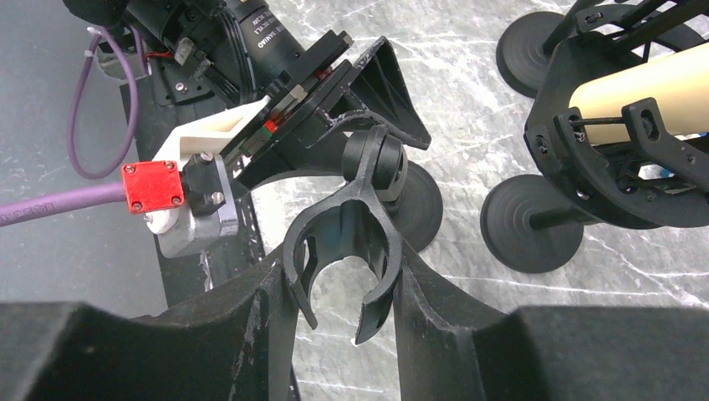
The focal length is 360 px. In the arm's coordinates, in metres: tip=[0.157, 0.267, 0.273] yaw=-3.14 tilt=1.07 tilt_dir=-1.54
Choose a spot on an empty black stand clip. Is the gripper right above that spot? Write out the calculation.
Empty black stand clip: at (342, 251)
Where the gripper would land: (347, 244)
Offset right in the picture ≈ 0.000 m
Offset up in the picture ≈ -0.004 m
Picture right, in the arm's axes = (cos(yaw), sin(yaw)) = (cos(-3.14), sin(-3.14)) = (-1.000, -0.002)
Picture up, in the arm's axes = (-sin(yaw), cos(yaw)) = (0.002, -1.000)
Move = offset right × picture right + offset up × picture up = 0.000 × (-1.000, -0.002) + (-0.004) × (0.002, -1.000) = (0.000, 0.004) m
Goal = tip + move = (0.157, 0.267) + (0.000, 0.004) = (0.157, 0.271) m
Distance to move = √(0.000² + 0.004²) = 0.004 m
Lined up (within 0.02 m)? 0.004 < 0.02, so yes
